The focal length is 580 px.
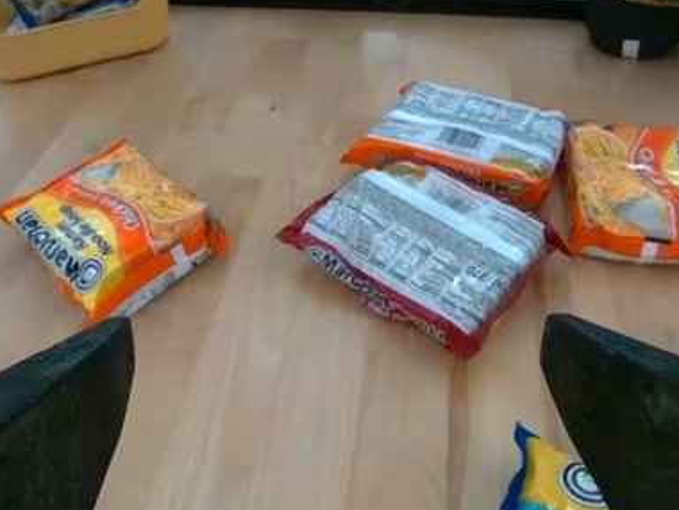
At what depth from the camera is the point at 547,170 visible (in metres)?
0.39

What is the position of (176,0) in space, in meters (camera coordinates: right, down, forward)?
(-0.183, -0.284, 0.629)

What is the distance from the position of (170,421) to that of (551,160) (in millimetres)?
291

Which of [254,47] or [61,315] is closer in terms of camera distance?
[61,315]

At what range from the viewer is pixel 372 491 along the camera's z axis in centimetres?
27.6

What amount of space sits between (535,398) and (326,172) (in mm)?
214

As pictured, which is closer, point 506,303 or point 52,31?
point 506,303

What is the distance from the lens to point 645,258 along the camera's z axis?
362 millimetres

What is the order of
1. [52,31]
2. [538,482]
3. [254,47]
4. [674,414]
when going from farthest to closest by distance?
[254,47]
[52,31]
[538,482]
[674,414]

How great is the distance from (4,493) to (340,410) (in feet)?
0.81

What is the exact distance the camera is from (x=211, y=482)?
0.906ft

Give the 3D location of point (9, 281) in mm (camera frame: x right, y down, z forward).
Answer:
(-216, 18, 360)

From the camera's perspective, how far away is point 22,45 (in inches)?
19.65

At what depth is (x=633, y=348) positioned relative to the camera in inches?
3.69

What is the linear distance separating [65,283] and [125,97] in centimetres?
24.0

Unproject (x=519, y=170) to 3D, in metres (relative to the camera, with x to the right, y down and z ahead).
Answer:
(0.114, -0.054, 0.383)

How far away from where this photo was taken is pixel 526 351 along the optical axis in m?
0.33

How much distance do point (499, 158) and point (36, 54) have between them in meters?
0.42

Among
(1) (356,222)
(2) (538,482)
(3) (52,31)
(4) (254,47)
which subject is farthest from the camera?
(4) (254,47)

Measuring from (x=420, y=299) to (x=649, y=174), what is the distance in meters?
0.18

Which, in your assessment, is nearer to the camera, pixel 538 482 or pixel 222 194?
pixel 538 482

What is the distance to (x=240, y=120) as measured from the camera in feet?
1.57

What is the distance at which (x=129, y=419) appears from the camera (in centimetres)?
29.7
